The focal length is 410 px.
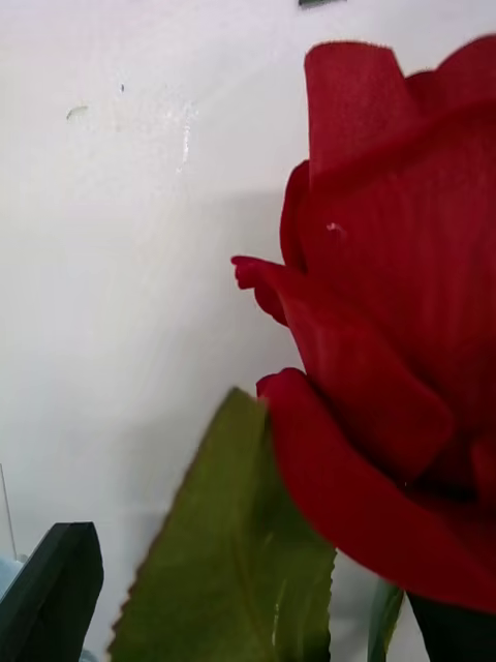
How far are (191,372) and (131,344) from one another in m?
0.02

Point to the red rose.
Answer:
[402,341]

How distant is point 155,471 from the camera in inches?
4.58

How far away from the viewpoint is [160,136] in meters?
0.10

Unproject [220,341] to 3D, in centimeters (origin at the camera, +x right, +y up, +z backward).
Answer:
(-0.6, -0.3, -10.8)

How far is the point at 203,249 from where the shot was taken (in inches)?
4.17

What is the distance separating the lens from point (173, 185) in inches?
4.16

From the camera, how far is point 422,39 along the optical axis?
90 millimetres

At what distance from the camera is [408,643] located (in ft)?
0.35

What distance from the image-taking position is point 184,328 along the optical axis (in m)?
0.11

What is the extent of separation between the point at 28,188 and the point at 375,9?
3.93 inches

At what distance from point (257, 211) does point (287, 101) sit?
2.7 centimetres

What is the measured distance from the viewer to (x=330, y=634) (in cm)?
10.9

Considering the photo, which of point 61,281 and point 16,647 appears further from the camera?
point 61,281

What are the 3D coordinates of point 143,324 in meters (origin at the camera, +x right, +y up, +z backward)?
(-0.027, 0.002, -0.112)
